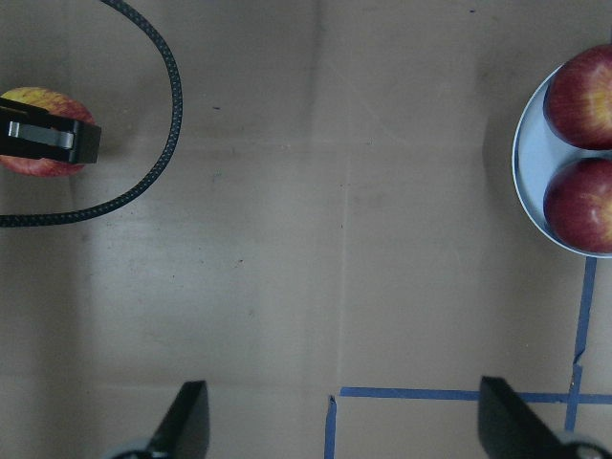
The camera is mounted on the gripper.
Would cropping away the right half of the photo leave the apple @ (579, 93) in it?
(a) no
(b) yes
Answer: a
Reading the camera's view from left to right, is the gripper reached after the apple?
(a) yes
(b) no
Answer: b
